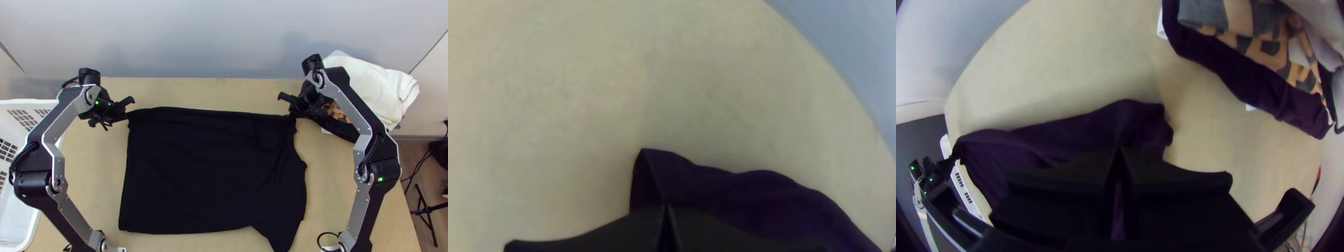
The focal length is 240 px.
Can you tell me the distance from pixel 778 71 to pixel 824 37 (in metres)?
0.244

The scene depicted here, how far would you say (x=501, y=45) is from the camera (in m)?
0.140

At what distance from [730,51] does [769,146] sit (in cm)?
9.3

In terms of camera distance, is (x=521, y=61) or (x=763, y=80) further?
(x=763, y=80)

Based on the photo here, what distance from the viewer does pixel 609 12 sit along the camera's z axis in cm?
17.1

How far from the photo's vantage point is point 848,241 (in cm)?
23.9

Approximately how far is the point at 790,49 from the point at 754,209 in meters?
0.176

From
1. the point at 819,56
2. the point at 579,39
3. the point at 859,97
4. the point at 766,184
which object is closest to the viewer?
the point at 579,39

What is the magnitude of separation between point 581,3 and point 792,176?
0.248m

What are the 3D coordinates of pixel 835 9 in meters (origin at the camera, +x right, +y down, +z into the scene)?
(0.267, -0.197, 0.292)

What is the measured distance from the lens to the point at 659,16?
18.6 centimetres

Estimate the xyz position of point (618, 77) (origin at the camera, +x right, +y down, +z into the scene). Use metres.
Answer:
(-0.038, -0.035, 0.168)

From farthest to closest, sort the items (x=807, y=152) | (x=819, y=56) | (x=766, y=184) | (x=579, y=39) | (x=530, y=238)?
(x=819, y=56)
(x=807, y=152)
(x=766, y=184)
(x=579, y=39)
(x=530, y=238)

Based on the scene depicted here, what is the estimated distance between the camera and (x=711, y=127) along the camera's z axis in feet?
0.621

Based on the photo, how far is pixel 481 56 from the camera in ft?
0.436

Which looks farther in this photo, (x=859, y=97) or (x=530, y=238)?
(x=859, y=97)

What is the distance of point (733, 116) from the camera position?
198mm

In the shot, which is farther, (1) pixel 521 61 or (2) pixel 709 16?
(2) pixel 709 16

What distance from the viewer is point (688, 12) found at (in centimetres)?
19.6

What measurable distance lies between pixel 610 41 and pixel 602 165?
9.2 cm

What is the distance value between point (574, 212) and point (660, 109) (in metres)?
0.096

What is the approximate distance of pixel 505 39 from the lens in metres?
0.141

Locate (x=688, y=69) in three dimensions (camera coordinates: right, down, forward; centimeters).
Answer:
(1.3, -4.5, 18.8)
